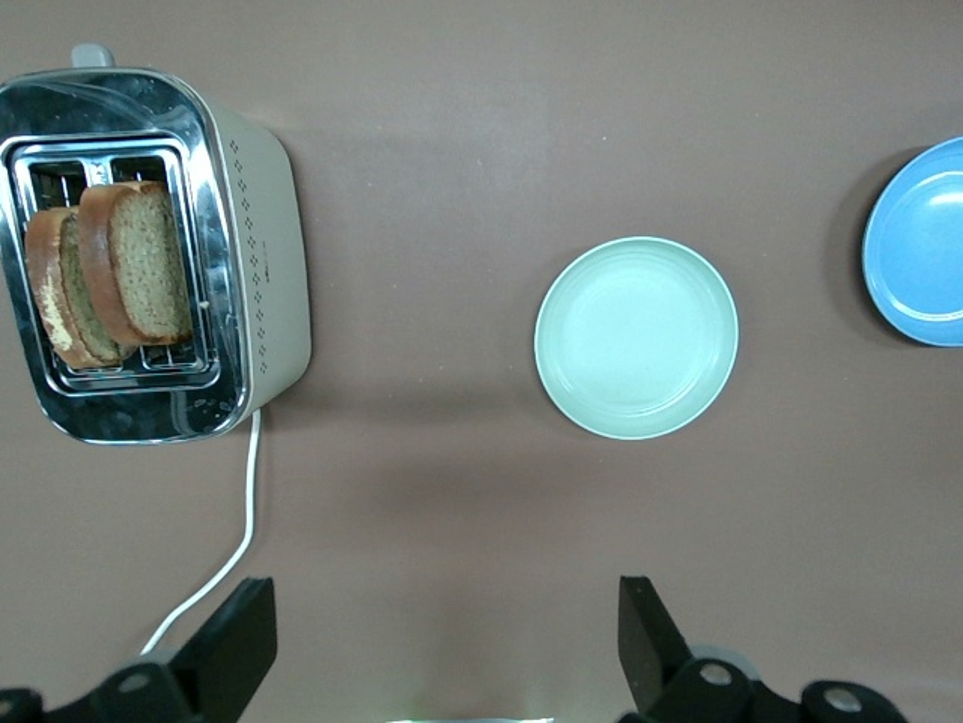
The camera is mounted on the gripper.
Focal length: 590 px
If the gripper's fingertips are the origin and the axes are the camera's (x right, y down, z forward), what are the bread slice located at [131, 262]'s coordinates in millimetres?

(-212, -128, 198)

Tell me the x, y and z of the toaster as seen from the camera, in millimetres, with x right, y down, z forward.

(-253, -155, 367)

